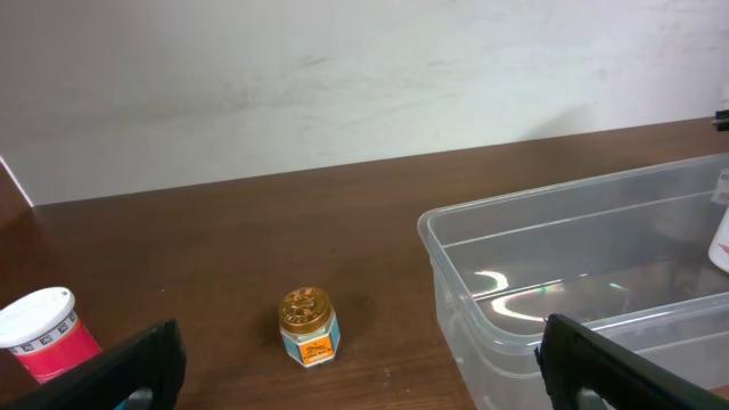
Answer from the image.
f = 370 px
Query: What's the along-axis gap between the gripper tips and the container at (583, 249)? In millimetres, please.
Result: 203 millimetres
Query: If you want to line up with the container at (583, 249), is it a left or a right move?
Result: Right
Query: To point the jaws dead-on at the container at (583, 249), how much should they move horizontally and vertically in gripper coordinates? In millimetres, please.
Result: 193 millimetres to the right, 105 millimetres down
